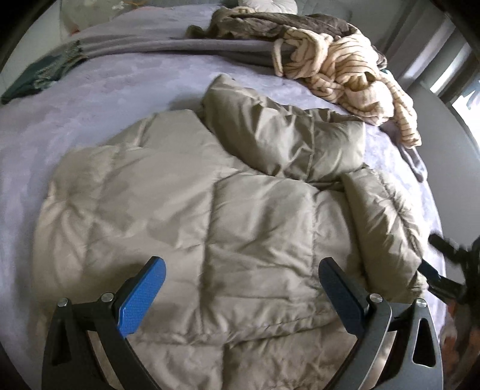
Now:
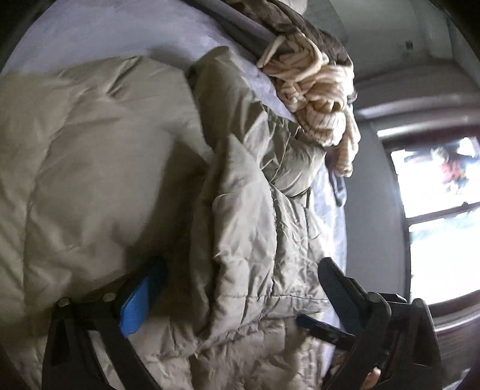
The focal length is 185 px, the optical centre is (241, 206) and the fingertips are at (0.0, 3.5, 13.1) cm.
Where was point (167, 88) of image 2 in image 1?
[180, 125]
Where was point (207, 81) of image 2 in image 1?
[211, 106]
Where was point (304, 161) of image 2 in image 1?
[339, 138]
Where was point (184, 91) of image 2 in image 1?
[194, 122]
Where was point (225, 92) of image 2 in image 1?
[226, 109]
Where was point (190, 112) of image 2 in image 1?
[204, 134]
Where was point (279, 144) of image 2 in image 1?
[305, 131]
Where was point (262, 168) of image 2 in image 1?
[293, 158]
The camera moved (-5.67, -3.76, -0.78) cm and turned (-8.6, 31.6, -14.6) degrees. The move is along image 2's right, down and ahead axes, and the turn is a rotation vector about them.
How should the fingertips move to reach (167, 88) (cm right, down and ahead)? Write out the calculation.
Same point in image 1: (180, 125)
Lens distortion: noticeable, but triangulation still works here
Without the rotation = (180, 125) rotated by (8.6, -31.6, 14.6) degrees = (52, 4)
Disparity in x = 52 − 167 = -115 px
Pixels from centre = 52 − 241 = -189 px
Depth = (focal length × move right − pixels from centre × move ahead) ÷ disparity = (185 × (-5.67) − (-189) × (-0.78)) ÷ (-115) = (-1048.95 − 147.42) ÷ (-115) = -1196.37 ÷ (-115) = 10.4 cm
Right of the camera ≈ -5.2 cm
Down from the camera ≈ -8.3 cm
Offset = (right, down, depth) − fingertips = (-5.2, -8.3, 10.4) − (0.0, 3.5, 13.1) = (-5.2, -11.8, -2.7) cm
Is that point where the fingertips would close? no
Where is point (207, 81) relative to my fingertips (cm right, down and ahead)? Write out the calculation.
Same point in image 1: (211, 106)
Lens distortion: noticeable, but triangulation still works here
Without the rotation = (211, 106) rotated by (8.6, -31.6, 14.6) degrees = (117, 10)
Disparity in x = 117 − 207 = -90 px
Pixels from centre = 117 − 241 = -124 px
Depth = (focal length × move right − pixels from centre × move ahead) ÷ disparity = (185 × (-5.67) − (-124) × (-0.78)) ÷ (-90) = (-1048.95 − 96.72) ÷ (-90) = -1145.67 ÷ (-90) = 12.7 cm
Right of the camera ≈ -2.8 cm
Down from the camera ≈ -10.4 cm
Offset = (right, down, depth) − fingertips = (-2.8, -10.4, 12.7) − (0.0, 3.5, 13.1) = (-2.8, -13.9, -0.4) cm
Is that point where the fingertips would close? no
